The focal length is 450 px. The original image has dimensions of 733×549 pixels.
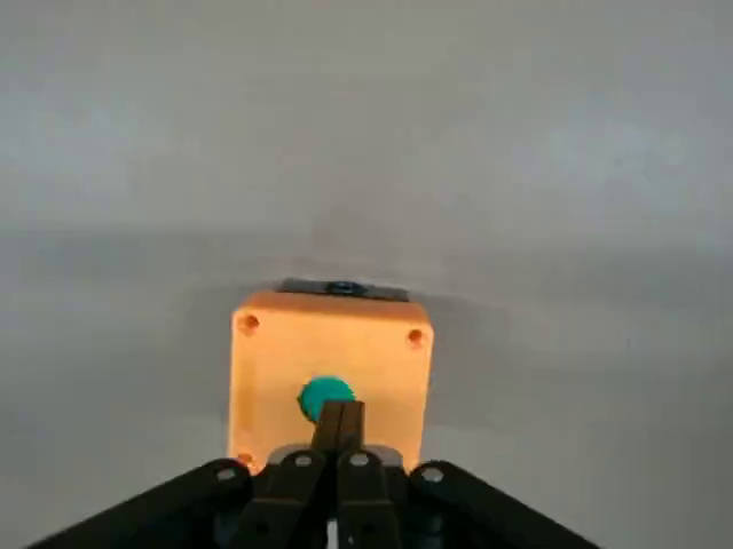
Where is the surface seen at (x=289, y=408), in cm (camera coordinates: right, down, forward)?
(-2.9, 4.8, 16.5)

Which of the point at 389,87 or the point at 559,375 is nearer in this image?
the point at 389,87

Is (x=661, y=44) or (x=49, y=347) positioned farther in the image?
(x=49, y=347)

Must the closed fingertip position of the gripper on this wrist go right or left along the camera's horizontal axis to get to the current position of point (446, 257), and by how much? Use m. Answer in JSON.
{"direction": "right", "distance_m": 0.050}

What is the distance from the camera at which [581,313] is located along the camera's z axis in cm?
24.6

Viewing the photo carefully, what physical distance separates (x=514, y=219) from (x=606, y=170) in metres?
0.054

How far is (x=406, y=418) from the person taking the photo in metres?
0.168

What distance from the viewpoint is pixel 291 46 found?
0.742ft

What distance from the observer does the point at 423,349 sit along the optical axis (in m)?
0.167

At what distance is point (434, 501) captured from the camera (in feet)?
0.320

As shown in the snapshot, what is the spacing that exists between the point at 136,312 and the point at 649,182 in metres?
0.289

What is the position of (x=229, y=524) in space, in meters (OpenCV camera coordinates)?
(-0.025, 0.044, 0.079)

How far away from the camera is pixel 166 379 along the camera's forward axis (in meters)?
0.253

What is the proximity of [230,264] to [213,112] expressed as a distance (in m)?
0.080

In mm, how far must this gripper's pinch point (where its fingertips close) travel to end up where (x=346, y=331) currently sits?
33

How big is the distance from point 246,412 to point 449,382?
5.00 inches

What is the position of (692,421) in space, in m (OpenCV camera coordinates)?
(0.188, 0.082, 0.256)

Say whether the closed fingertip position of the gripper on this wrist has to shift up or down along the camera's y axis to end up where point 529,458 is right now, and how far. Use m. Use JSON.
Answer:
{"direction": "down", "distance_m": 0.054}

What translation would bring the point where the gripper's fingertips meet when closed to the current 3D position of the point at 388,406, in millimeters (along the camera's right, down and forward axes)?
(16, -3, 11)

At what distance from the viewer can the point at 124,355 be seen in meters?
0.252

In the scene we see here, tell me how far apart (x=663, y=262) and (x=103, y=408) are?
0.328 meters

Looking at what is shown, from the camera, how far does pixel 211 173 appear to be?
0.236 metres

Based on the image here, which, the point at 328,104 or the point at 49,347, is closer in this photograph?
the point at 328,104

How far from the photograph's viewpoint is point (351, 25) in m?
0.224

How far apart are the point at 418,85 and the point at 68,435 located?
0.281 meters
